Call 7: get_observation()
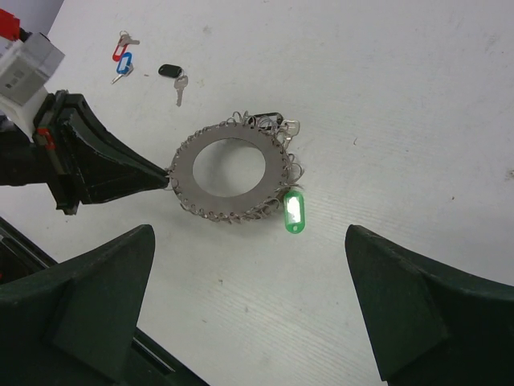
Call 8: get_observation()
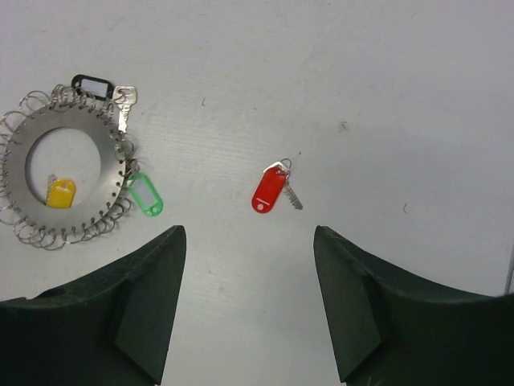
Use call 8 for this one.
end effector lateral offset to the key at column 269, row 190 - right by 1.7 centimeters
